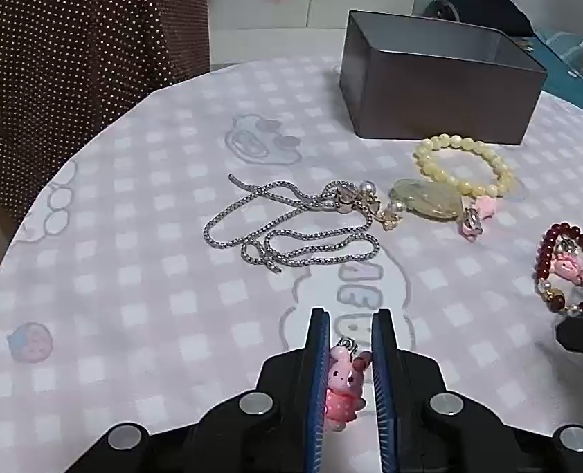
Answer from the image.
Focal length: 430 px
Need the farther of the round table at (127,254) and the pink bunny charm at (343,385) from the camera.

the round table

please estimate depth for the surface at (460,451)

About 6.5 centimeters from the camera.

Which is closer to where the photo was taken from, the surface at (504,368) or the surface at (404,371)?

the surface at (404,371)

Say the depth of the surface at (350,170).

Approximately 26.9 centimeters.

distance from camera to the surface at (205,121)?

About 30.2 centimeters from the camera.

